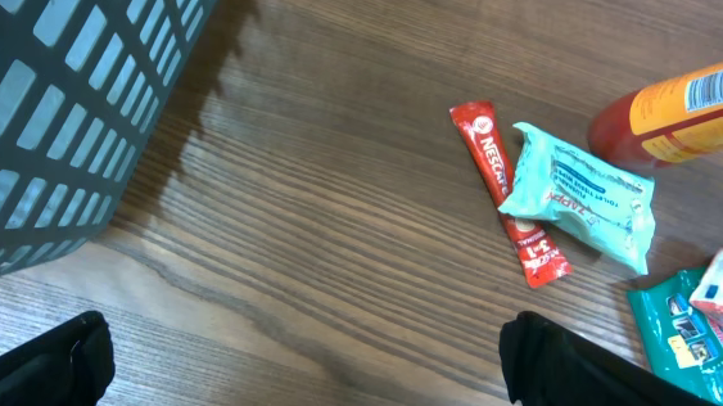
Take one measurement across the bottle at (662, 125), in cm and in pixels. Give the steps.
Physical span ≈ 5.8 cm
Opposite edges: (650, 87), (674, 164)
Span in pixels = √((674 − 650)² + (164 − 87)²) = 81 px
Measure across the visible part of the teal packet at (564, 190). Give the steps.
Physical span ≈ 11.1 cm
Opposite edges: (516, 168), (653, 230)
Span in pixels = √((653 − 516)² + (230 − 168)²) = 150 px
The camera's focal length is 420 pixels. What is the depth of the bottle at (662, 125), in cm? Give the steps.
Distance = focal length × physical span / span in pixels = 420 × 5.8 / 81 = 30.1 cm
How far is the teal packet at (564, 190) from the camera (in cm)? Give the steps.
Distance = focal length × physical span / span in pixels = 420 × 11.1 / 150 = 31.1 cm
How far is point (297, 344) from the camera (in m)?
0.309
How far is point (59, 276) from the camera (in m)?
0.307
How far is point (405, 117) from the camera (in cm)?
34.0
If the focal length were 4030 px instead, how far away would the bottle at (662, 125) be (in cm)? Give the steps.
Distance = focal length × physical span / span in pixels = 4030 × 5.8 / 81 = 288.6 cm
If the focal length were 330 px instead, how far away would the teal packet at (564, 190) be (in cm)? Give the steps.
Distance = focal length × physical span / span in pixels = 330 × 11.1 / 150 = 24.4 cm
